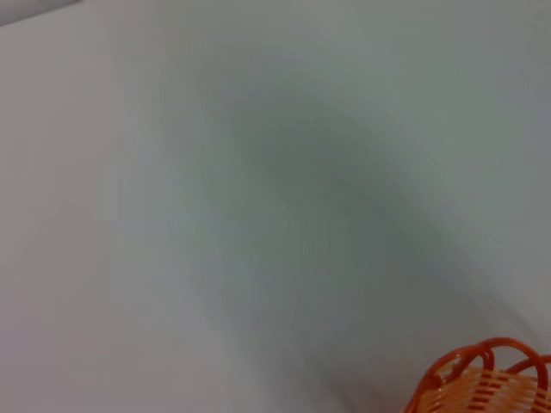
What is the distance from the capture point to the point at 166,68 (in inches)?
12.22

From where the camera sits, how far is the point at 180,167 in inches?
11.05

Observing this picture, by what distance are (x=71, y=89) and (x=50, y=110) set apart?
18mm

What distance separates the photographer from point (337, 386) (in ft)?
0.79

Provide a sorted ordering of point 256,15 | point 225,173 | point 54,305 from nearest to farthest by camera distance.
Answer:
point 54,305 < point 225,173 < point 256,15

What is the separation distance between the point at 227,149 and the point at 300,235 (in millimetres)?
64

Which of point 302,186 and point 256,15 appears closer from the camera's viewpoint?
point 302,186

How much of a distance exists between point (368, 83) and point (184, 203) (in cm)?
14.4

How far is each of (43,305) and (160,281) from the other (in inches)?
2.03

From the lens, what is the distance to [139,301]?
24.3 centimetres

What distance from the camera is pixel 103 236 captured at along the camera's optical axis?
0.26 metres

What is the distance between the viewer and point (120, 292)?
9.61 inches

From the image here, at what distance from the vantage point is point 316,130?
12.10 inches

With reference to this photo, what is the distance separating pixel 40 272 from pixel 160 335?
0.204ft

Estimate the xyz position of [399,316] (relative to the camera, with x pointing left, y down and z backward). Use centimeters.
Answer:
(-6.4, 5.3, -26.1)

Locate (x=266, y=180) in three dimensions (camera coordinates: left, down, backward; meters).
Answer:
(0.002, -0.016, -0.286)

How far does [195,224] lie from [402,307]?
0.11 metres

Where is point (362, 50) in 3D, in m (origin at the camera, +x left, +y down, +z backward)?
(-0.060, -0.104, -0.344)

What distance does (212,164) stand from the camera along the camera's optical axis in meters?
0.28

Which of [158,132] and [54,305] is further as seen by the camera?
[158,132]

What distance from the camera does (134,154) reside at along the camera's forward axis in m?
0.28

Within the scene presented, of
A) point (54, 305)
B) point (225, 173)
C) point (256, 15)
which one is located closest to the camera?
point (54, 305)

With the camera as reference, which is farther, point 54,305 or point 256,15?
point 256,15
